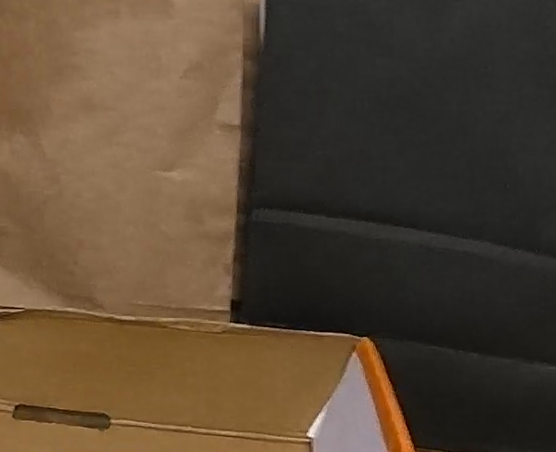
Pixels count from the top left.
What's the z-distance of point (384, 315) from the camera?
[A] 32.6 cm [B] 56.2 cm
[A] 32.6 cm
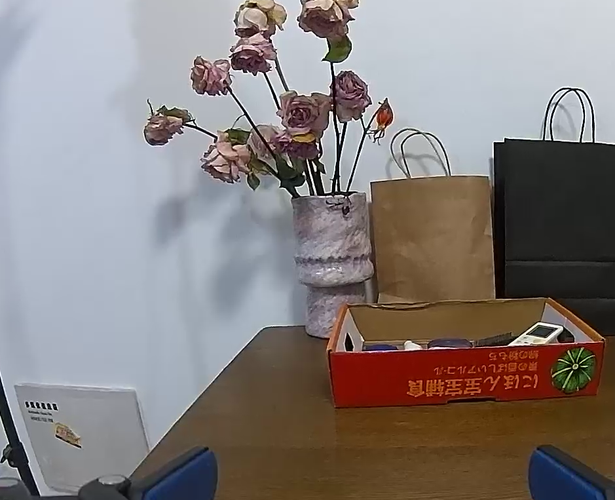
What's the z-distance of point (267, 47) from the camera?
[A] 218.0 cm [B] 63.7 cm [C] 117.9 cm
[B] 63.7 cm
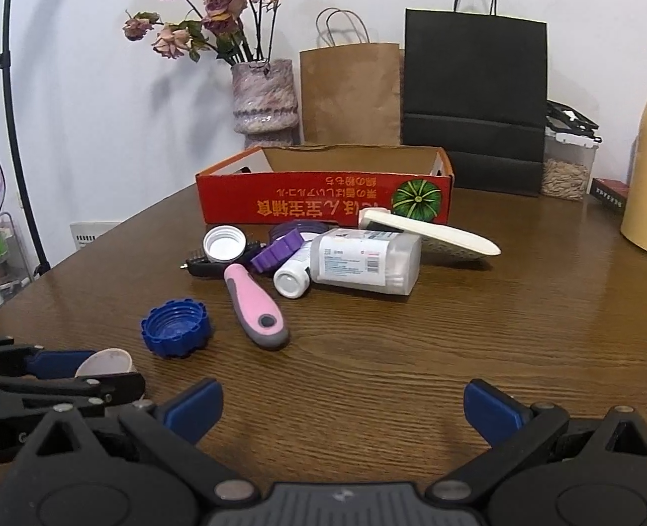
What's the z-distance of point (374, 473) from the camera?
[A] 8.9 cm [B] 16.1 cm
[B] 16.1 cm
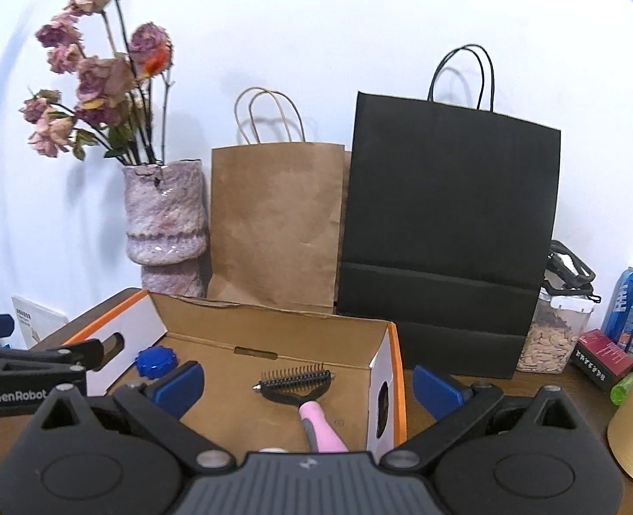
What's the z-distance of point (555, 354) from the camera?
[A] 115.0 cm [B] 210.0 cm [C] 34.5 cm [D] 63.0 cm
[C] 34.5 cm
